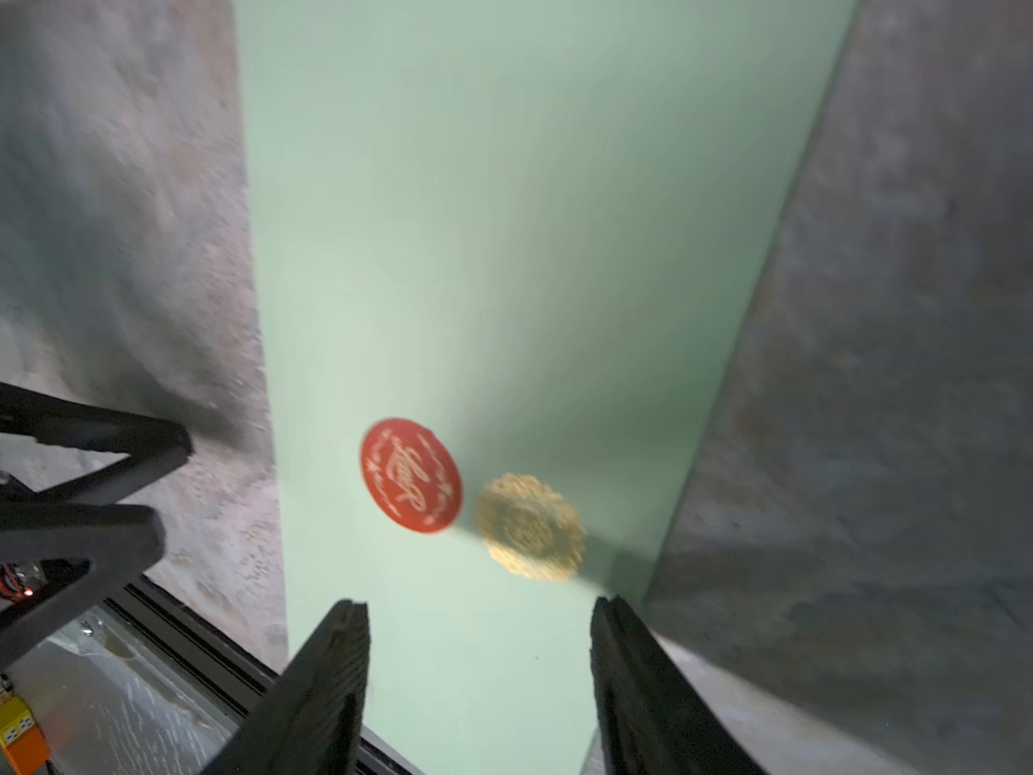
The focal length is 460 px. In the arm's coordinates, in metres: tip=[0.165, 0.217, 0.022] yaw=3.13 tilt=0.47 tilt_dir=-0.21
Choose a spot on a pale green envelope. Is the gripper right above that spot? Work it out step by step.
Pale green envelope: pixel (529, 133)
Spot straight below the gripper: (512, 553)
Error right in the picture ≈ 0.000 m
Error up in the picture ≈ 0.088 m
Picture right, in the arm's axes = (cos(yaw), sin(yaw)) = (cos(3.13), sin(3.13)) = (-1.000, 0.012)
Picture up, in the arm's axes = (-sin(yaw), cos(yaw)) = (-0.012, -1.000)
Move = error right · picture right + error up · picture up = 0.000 · (-1.000, 0.012) + 0.088 · (-0.012, -1.000) = (-0.001, -0.088) m
Goal = tip + move = (0.165, 0.217) + (-0.001, -0.088) = (0.164, 0.129) m
Length of the move = √((-0.001)² + (-0.088)²) = 0.088 m
Lined up (within 0.02 m)? 0.088 ≥ 0.02, so no
